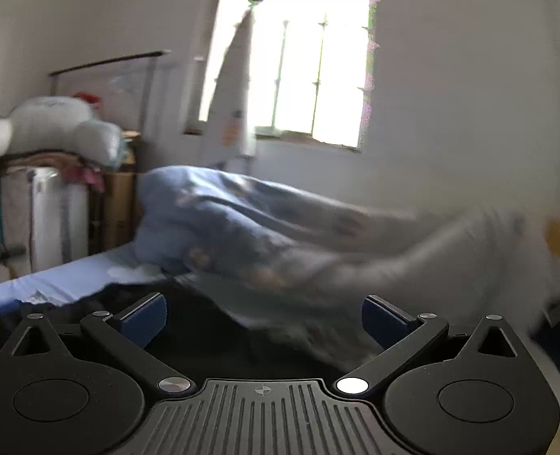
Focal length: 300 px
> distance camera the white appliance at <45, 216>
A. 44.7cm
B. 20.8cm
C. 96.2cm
C.
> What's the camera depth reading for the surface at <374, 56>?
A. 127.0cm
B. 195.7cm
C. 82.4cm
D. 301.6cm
A.
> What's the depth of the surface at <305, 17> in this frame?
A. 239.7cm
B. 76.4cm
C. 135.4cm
C.
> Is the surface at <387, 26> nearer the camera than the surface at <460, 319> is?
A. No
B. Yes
A.
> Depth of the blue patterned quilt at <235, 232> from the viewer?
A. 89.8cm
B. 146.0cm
A.
